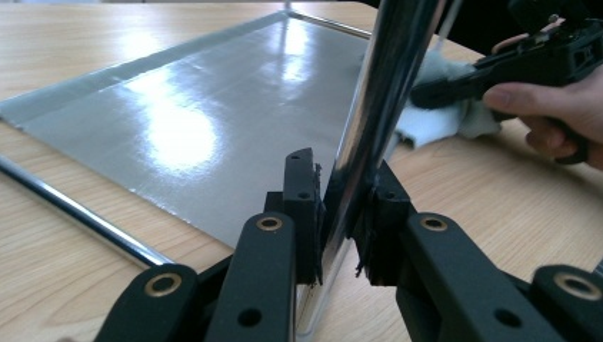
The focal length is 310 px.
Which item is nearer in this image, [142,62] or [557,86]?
[557,86]

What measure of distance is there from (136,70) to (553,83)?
36.4 centimetres

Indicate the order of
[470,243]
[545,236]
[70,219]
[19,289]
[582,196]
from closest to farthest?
[470,243], [19,289], [70,219], [545,236], [582,196]

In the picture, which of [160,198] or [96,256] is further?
[160,198]

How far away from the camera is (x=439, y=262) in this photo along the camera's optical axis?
60mm

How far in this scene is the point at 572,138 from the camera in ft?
0.819

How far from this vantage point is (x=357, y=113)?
0.242 feet

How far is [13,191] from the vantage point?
0.590 feet

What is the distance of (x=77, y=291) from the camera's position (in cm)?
14.3

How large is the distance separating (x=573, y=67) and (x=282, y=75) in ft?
0.836

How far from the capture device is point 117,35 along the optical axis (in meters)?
0.369

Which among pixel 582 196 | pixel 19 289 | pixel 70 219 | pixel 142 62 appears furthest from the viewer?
pixel 142 62

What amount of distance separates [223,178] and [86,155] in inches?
3.73

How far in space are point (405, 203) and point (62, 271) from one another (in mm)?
164

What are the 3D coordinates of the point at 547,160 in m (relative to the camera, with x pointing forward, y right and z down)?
(0.297, 0.238, -0.010)

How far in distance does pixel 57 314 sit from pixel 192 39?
13.64 inches

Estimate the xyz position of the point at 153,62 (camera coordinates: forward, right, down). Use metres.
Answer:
(0.330, -0.158, -0.116)

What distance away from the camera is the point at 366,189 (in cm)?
8.3

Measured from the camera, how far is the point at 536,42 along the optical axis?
0.232m

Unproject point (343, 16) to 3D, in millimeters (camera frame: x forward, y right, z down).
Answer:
(590, 80, -294)

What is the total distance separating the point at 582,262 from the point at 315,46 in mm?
373

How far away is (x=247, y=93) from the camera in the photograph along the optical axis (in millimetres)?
308

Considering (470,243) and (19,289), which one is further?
(19,289)
